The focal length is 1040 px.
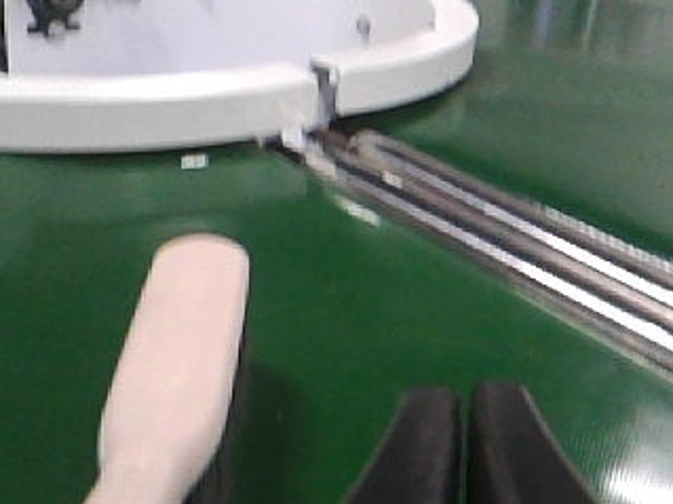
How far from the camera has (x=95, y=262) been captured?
0.54m

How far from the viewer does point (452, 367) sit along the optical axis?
0.46m

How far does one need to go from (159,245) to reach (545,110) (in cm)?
38.1

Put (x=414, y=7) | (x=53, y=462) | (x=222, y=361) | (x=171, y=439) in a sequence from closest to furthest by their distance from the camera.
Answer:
(x=171, y=439)
(x=222, y=361)
(x=53, y=462)
(x=414, y=7)

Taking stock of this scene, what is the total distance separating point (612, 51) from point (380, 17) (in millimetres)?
239

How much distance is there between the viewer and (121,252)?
547 mm

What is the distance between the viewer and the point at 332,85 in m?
0.73

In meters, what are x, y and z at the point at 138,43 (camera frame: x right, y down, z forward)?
(-0.217, -0.232, 1.180)

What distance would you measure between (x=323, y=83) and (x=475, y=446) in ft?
2.08

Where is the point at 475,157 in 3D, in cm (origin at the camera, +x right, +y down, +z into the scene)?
(9.6, -6.6, 71.6)

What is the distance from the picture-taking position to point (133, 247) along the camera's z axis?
21.76 inches

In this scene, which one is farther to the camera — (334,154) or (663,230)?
(334,154)

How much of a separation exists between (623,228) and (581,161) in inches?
4.34

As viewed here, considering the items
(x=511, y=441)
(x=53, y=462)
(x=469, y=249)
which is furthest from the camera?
(x=469, y=249)

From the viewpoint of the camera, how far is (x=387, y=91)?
0.76m

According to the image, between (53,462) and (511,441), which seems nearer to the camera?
(511,441)

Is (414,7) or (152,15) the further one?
(152,15)

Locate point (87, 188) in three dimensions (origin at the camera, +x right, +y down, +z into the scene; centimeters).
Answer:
(-14.0, -3.6, 61.4)

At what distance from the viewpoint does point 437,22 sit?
0.88 m

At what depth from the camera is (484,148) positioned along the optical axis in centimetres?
73.0

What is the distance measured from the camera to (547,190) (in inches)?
26.30

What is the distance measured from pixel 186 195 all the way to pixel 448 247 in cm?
15.6

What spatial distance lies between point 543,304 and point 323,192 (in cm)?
17.1
